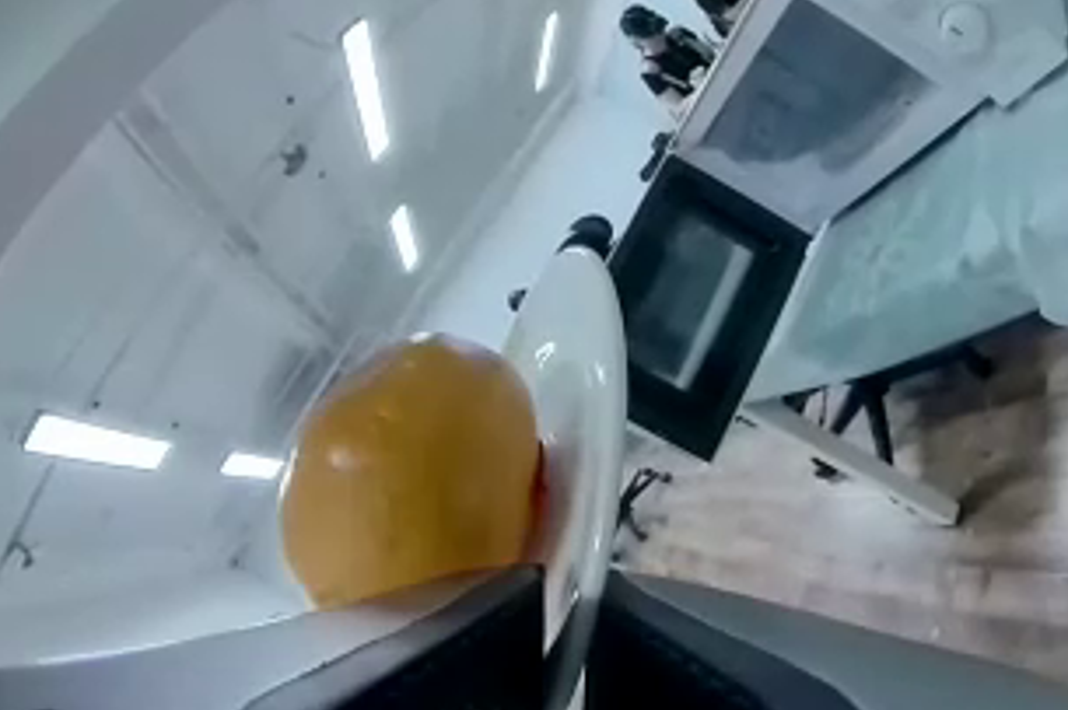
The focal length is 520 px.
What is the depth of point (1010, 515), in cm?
86.9
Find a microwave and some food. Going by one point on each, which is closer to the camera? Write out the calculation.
Microwave: pixel (908, 1), depth ≈ 34.8 cm
Food: pixel (411, 480), depth ≈ 9.2 cm
Compare the depths: 9.2 < 34.8
Closer to the camera: food
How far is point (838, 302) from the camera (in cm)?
56.0
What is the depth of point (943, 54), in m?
0.375
